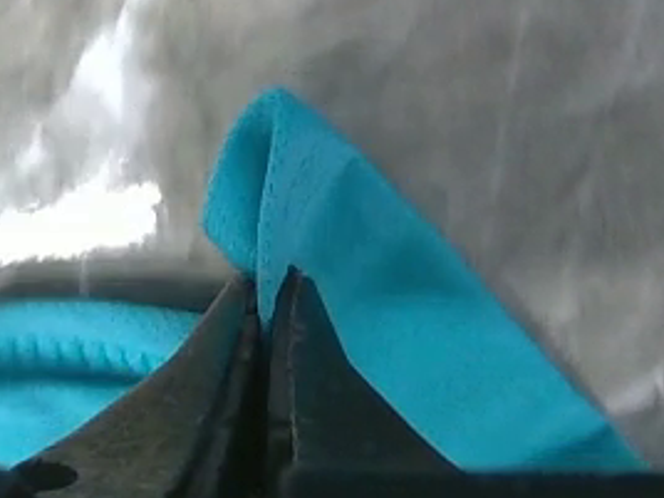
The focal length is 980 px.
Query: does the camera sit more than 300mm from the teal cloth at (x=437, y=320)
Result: no
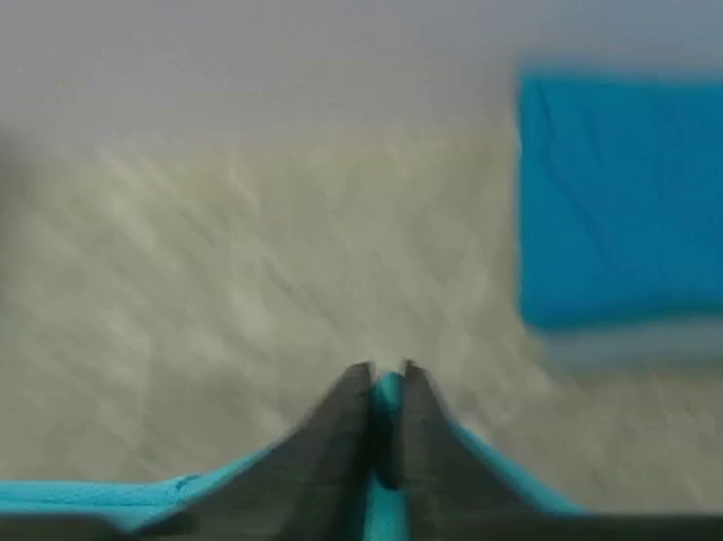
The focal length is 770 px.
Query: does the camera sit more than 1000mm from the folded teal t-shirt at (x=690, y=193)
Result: no
